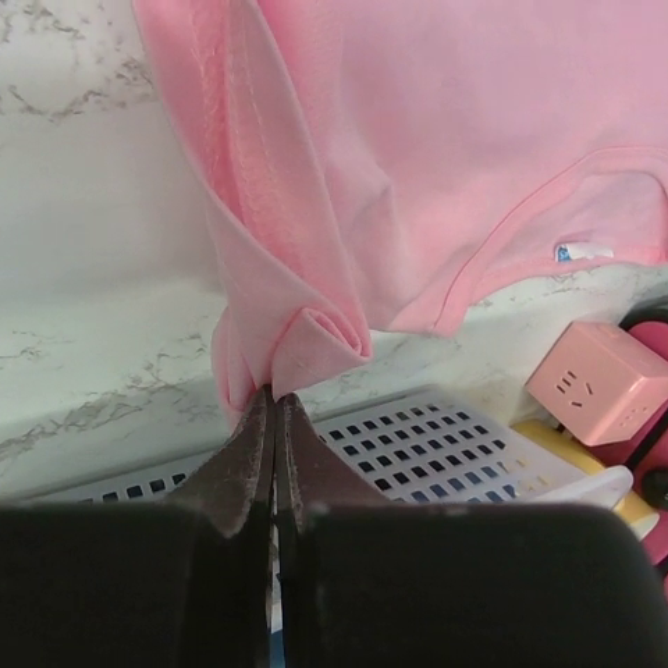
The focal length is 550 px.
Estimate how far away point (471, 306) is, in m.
0.304
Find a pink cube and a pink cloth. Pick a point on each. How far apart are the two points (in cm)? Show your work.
Pink cube: pixel (599, 382), depth ≈ 34.4 cm
Pink cloth: pixel (404, 159), depth ≈ 21.3 cm
Difference in the image plane ≈ 18.3 cm
Depth difference = 34.4 − 21.3 = 13.1 cm
Straight-line distance = √(difference in the image plane² + depth difference²) = √(18.3² + 13.1²) = 22.5 cm
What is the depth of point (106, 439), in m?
0.247
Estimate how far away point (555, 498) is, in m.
0.234
